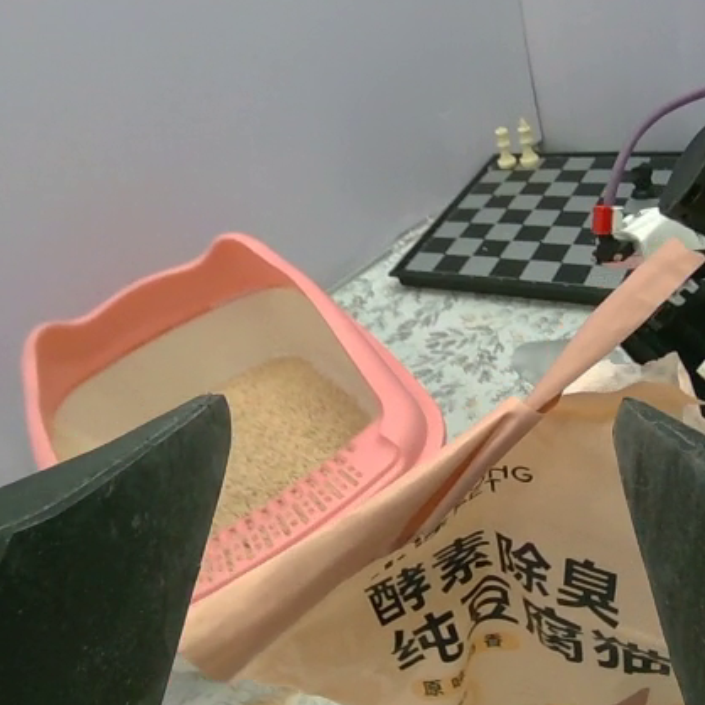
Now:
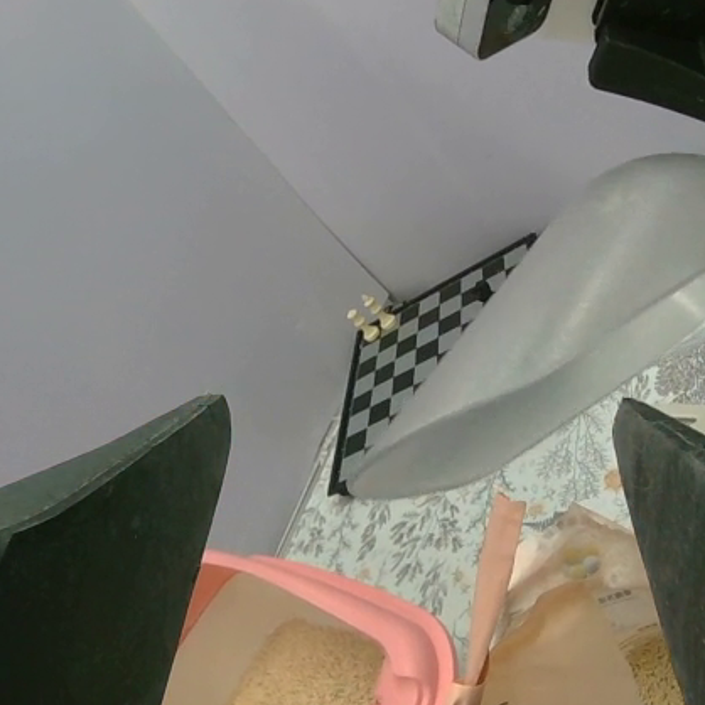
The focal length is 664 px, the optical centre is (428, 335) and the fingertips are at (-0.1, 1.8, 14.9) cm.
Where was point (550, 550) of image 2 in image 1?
[626, 383]
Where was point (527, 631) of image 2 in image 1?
[596, 409]
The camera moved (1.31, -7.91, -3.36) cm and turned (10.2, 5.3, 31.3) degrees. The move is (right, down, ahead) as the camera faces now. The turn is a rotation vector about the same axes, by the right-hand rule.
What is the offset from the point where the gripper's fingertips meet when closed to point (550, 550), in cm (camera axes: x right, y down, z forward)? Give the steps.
Same point in image 1: (626, 383)
Lens distortion: small
Corrected for the turn = (626, 383) rotated by (-10.2, -5.3, -31.3) degrees = (593, 402)
Shift in y = 402 − 550 = -148 px
Pixels from centre = 402 − 335 = 67 px
Depth = (focal length × move down − pixels from centre × move ahead) ÷ shift = (664 × (-7.91) − 67 × (-3.36)) ÷ (-148) = (-5252.24 − (-225.12)) ÷ (-148) = -5027.12 ÷ (-148) = 34.0 cm
Right of the camera = (x − centre x) × depth ÷ focal length = (550 − 428) × 34.0 ÷ 664 = 6.2 cm
Down from the camera = (y − centre y) × depth ÷ focal length = (550 − 335) × 34.0 ÷ 664 = 11.0 cm
From the fingertips = (right, down, depth) − fingertips = (6.2, 11.0, 34.0) − (-0.1, 1.8, 14.9) = (6.3, 9.2, 19.1) cm
If I closed now, would that point be between the fingertips? no
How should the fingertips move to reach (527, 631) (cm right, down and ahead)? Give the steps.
Same point in image 1: (596, 409)
Lens distortion: small
Corrected for the turn = (596, 409) rotated by (-10.2, -5.3, -31.3) degrees = (583, 440)
Shift in y = 440 − 631 = -191 px
Pixels from centre = 440 − 335 = 105 px
Depth = (focal length × move down − pixels from centre × move ahead) ÷ shift = (664 × (-7.91) − 105 × (-3.36)) ÷ (-191) = (-5252.24 − (-352.8)) ÷ (-191) = -4899.44 ÷ (-191) = 25.7 cm
Right of the camera = (x − centre x) × depth ÷ focal length = (527 − 428) × 25.7 ÷ 664 = 3.8 cm
Down from the camera = (y − centre y) × depth ÷ focal length = (631 − 335) × 25.7 ÷ 664 = 11.5 cm
From the fingertips = (right, down, depth) − fingertips = (3.8, 11.5, 25.7) − (-0.1, 1.8, 14.9) = (3.9, 9.7, 10.8) cm
If I closed now, would that point be between the fingertips? no
